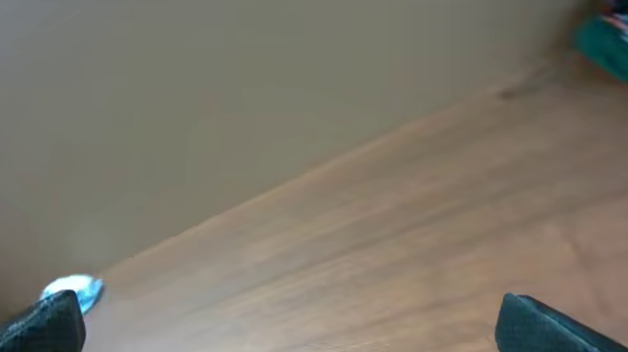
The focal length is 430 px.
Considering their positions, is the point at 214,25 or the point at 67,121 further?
the point at 67,121

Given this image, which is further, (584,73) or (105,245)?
(105,245)

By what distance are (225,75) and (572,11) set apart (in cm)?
45.4

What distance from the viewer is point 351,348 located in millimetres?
355

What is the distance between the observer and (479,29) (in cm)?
54.8

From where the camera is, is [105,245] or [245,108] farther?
[105,245]

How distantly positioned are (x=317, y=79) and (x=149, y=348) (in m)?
0.41

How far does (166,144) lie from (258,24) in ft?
0.80

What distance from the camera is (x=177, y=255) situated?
69.8cm

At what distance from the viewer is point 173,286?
619 millimetres

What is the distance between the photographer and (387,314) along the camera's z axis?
0.36m

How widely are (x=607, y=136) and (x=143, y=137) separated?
597 millimetres

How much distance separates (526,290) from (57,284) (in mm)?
808

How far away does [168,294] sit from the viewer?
0.61 metres

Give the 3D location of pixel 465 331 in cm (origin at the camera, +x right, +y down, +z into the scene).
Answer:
(10.6, 11.0, 31.3)

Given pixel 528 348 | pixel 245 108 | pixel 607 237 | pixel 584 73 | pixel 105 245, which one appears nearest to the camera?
pixel 528 348

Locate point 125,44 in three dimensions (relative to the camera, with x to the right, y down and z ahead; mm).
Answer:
(-262, -183, 582)

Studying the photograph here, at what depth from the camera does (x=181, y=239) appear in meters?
0.75

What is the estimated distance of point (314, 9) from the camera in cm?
54.4

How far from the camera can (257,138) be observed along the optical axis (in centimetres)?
65.5

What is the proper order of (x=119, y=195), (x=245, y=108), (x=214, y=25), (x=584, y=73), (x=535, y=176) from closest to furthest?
1. (x=535, y=176)
2. (x=584, y=73)
3. (x=214, y=25)
4. (x=245, y=108)
5. (x=119, y=195)

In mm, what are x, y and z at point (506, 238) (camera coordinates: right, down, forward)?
(156, 51, 359)

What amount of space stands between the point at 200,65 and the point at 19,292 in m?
0.68
